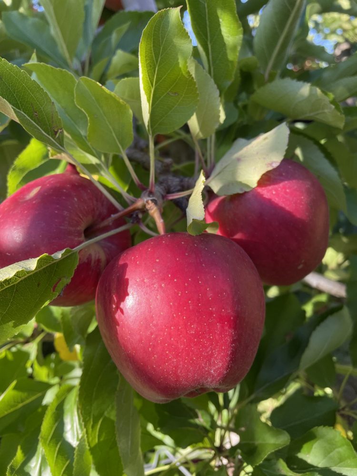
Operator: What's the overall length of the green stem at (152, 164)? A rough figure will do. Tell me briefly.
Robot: Estimated 30mm.
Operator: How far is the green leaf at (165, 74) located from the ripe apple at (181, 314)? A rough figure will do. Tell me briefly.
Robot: Best guess: 110mm.
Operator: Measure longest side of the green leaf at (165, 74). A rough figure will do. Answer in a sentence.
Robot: It's 57mm long.
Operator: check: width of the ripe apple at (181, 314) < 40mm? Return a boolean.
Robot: false
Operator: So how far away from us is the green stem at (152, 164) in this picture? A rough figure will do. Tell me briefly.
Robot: Close to 303mm.
